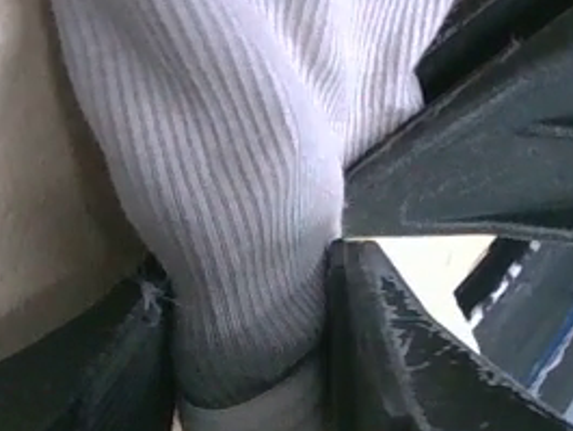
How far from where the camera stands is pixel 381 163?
154 mm

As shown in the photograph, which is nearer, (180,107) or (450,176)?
(180,107)

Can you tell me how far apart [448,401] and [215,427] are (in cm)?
6.0

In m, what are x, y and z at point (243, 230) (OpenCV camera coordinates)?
(-0.006, 0.002, 0.125)

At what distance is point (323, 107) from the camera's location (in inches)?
5.13

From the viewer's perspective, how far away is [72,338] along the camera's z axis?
0.345 ft

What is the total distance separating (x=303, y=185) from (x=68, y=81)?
34 mm

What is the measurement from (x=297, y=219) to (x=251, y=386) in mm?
27

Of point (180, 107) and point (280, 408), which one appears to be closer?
point (180, 107)

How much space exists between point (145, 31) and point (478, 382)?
2.15 inches

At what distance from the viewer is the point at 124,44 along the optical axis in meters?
0.112

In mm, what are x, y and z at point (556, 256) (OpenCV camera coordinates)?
(93, 14, 320)

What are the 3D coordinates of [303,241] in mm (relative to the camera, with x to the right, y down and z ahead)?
(2, 3, 130)

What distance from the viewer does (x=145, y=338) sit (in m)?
0.106

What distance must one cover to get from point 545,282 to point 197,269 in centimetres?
21.8

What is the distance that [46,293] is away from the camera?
5.30 inches

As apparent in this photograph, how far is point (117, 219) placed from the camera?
14.1 centimetres

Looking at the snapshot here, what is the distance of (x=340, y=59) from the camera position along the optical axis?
131 mm

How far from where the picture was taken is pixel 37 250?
0.130 m

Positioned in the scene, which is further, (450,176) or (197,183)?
(450,176)

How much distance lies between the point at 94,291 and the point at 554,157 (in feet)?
0.264
